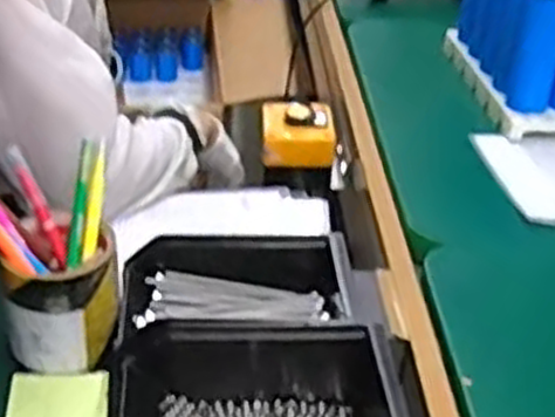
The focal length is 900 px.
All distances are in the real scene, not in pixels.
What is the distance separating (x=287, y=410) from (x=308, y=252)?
0.134 m

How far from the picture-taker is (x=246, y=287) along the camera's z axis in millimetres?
716

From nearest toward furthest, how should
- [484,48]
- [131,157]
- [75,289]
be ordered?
[75,289] → [131,157] → [484,48]

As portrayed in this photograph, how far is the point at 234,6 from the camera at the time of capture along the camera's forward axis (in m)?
1.749

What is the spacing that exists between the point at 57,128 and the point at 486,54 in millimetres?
486

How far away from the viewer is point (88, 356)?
0.661 meters

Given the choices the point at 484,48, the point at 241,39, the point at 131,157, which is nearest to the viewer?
the point at 131,157

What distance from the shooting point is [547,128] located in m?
0.930

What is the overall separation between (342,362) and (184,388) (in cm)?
11.4

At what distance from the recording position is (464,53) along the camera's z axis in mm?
1056

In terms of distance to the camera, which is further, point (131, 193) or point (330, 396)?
point (131, 193)

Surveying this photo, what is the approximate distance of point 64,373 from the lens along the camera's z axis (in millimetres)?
664

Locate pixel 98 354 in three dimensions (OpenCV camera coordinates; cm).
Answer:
(-13.3, 10.9, 66.5)

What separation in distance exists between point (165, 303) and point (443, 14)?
75.4 centimetres

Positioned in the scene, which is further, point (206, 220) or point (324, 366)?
point (206, 220)

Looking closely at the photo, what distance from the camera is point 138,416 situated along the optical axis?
58.4 cm

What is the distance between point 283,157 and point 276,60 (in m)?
0.678

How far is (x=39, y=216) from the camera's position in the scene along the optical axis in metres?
0.673

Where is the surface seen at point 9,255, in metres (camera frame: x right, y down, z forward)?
(-0.192, 0.035, 0.632)

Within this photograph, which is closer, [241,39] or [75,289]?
[75,289]

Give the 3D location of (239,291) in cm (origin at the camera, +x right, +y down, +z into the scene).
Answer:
(-3.1, 6.5, 71.2)

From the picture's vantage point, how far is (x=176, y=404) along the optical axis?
63.0 centimetres

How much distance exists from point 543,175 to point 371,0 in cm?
50.7
